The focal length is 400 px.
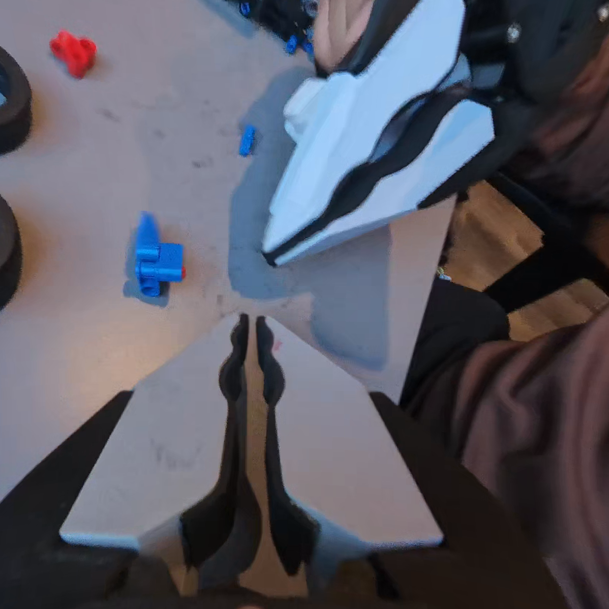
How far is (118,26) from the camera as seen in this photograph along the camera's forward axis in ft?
0.647

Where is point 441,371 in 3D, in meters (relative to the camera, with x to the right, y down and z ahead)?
(0.108, 0.057, 0.332)

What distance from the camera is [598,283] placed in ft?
1.398

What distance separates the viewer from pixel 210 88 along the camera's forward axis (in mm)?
216

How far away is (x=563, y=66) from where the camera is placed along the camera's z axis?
0.584 ft

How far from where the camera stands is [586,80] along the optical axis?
293 millimetres

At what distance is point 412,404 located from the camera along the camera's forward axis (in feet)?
1.034

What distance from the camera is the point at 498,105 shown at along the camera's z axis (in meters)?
0.177

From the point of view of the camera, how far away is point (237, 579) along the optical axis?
126mm

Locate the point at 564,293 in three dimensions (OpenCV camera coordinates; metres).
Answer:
(1.174, -0.022, 2.016)

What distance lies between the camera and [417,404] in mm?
314

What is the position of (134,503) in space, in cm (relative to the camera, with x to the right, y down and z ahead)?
(-3.0, 3.5, 6.2)
